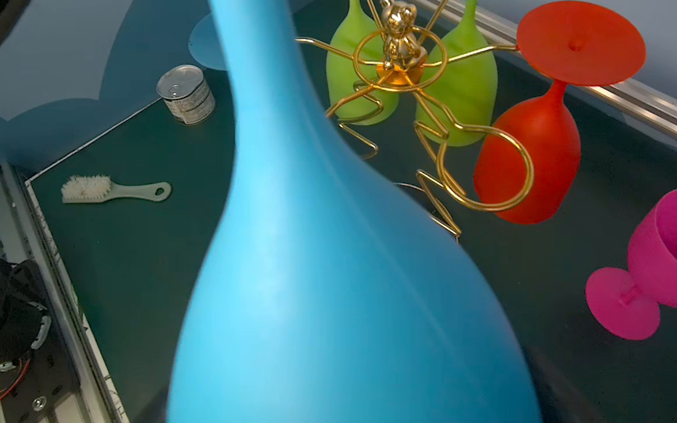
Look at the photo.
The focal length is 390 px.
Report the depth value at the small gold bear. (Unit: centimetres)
By my estimate, the small gold bear is 24.0 cm from the camera.

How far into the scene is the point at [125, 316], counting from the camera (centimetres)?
The photo places the point at [125, 316] at a depth of 52.7 cm.

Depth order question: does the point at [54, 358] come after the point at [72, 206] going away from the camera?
no

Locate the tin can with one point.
[186, 94]

